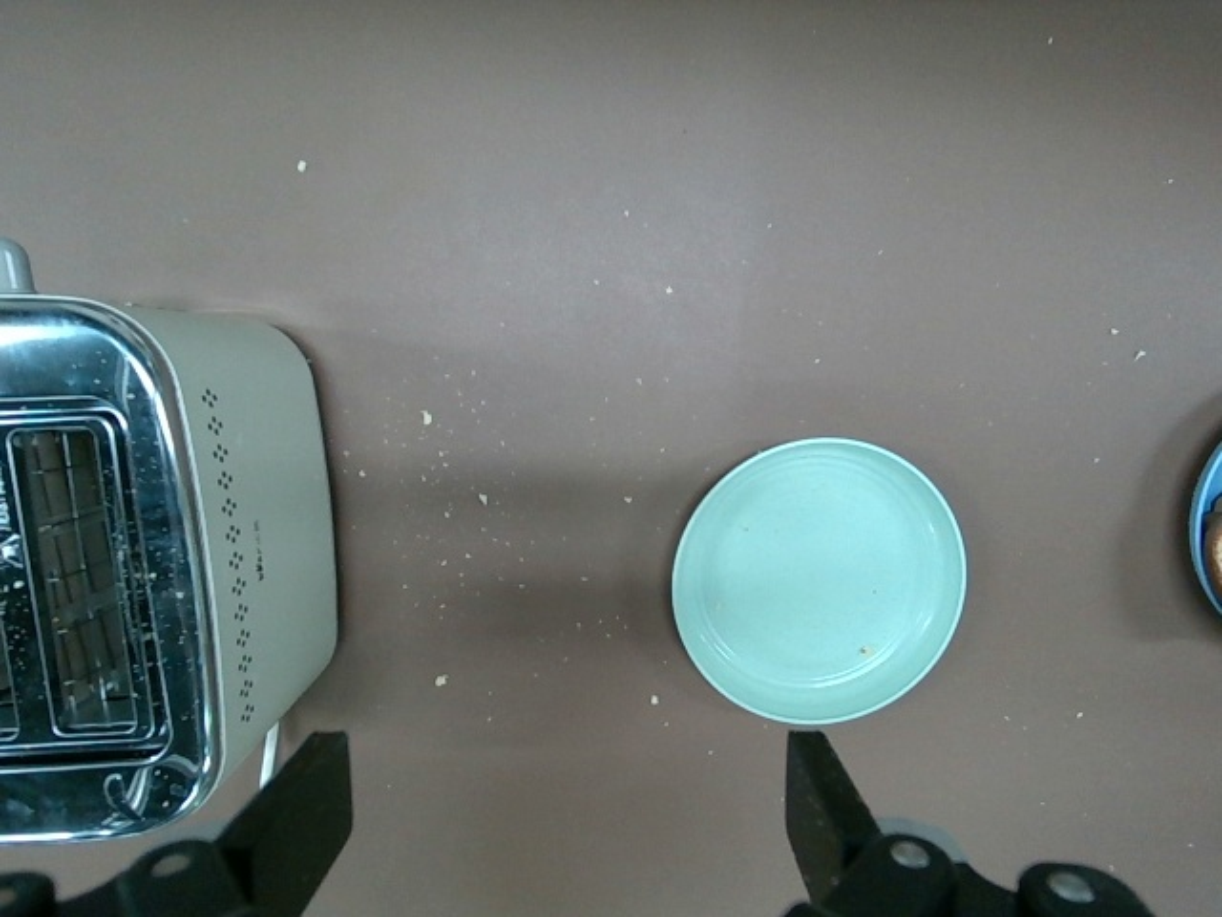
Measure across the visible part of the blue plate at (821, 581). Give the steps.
Real size ≈ 19.9 cm
Opposite edges: (673, 582), (965, 582)
Apparent size = 965 − 673 = 292 px
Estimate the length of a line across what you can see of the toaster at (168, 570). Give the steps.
Real size ≈ 23.9 cm
Opposite edges: (168, 310), (168, 822)
Apparent size = 822 − 310 = 512 px
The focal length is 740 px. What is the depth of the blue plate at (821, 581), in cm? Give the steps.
Distance from the camera = focal length × real size / apparent size = 740 × 19.9 / 292 = 50.4 cm
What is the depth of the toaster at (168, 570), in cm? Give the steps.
Distance from the camera = focal length × real size / apparent size = 740 × 23.9 / 512 = 34.5 cm
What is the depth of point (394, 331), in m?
0.485
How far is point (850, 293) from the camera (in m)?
0.489
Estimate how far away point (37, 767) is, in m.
0.330
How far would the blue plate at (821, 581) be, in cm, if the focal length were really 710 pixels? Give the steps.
Distance from the camera = focal length × real size / apparent size = 710 × 19.9 / 292 = 48.4 cm
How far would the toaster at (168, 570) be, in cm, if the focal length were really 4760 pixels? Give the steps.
Distance from the camera = focal length × real size / apparent size = 4760 × 23.9 / 512 = 222.2 cm
